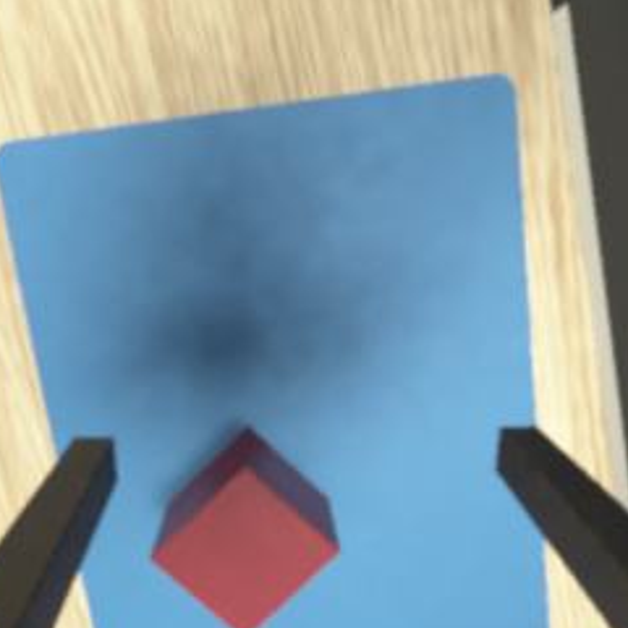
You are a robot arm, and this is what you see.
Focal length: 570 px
Measured point to point, the block located at (247, 535) and the surface at (262, 595) are 26mm apart.
The block located at (247, 535) lies at roughly 215mm from the camera.
The range from the camera to the surface at (325, 338) is 247mm.
The surface at (103, 32) lies at a distance from the surface at (446, 176) of about 148mm.
The range from the camera to the surface at (103, 32) is 217mm.
The depth of the surface at (210, 618) is 267mm.
The camera sees the surface at (331, 124) at a depth of 231mm.
The distance between the camera and the surface at (262, 595) comes out to 221mm.
